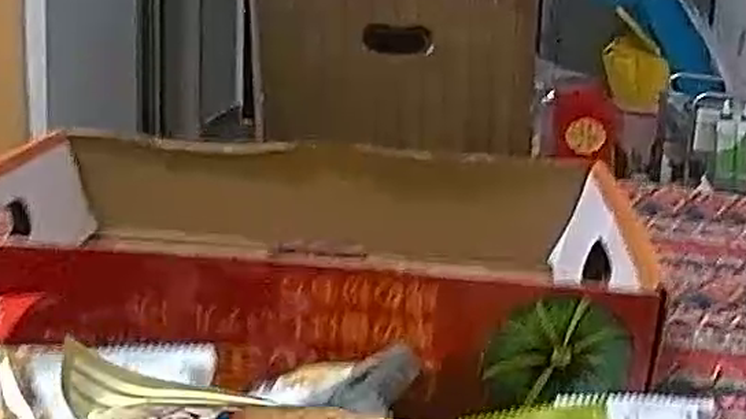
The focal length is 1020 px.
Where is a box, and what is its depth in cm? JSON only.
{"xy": [359, 49], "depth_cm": 132.4}
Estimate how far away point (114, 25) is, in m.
3.462
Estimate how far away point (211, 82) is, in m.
4.678
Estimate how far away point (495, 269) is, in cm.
59.7
